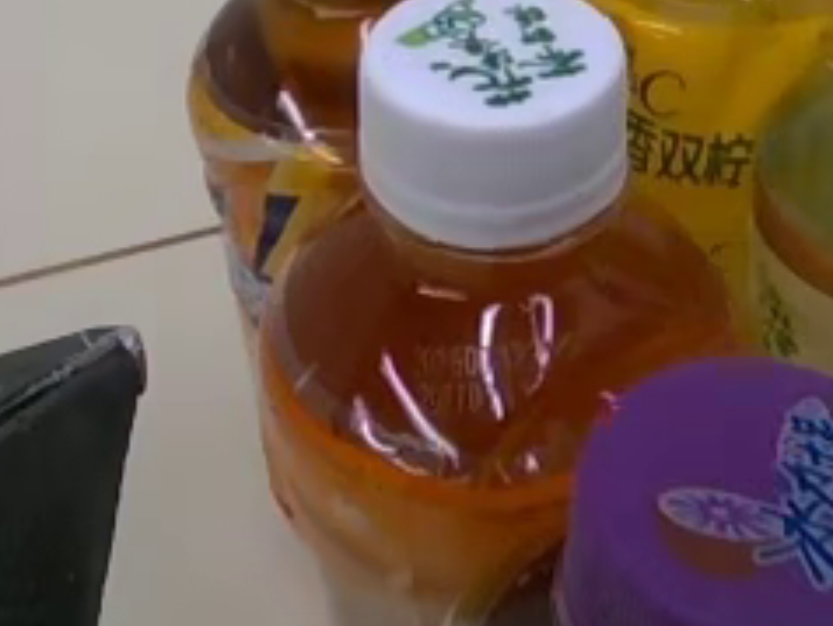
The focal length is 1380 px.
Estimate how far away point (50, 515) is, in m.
0.081
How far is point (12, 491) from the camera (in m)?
0.076
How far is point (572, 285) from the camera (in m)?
0.156
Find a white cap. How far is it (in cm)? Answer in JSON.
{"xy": [488, 78], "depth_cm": 14.4}
